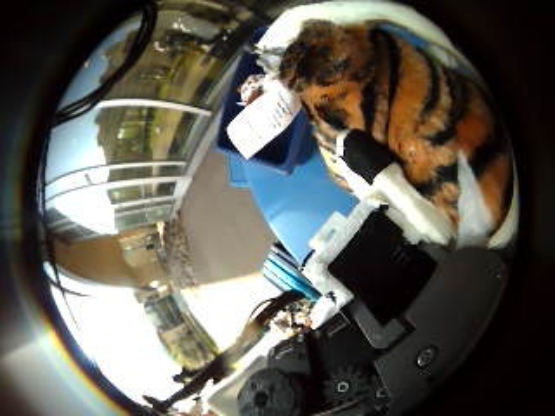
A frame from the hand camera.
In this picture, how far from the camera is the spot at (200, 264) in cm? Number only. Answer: 299.1
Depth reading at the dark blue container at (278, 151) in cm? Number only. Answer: 30.4
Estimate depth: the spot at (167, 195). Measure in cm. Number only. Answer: 259.4
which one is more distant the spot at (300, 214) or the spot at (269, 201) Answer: spot at (269, 201)
